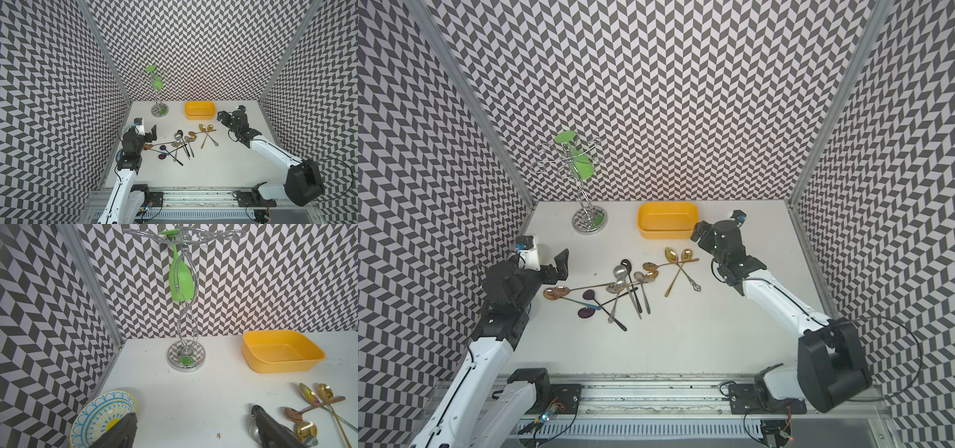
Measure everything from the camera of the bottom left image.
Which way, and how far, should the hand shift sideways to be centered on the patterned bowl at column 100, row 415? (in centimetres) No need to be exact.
left by 21
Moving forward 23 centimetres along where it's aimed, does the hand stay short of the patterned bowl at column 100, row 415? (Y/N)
N
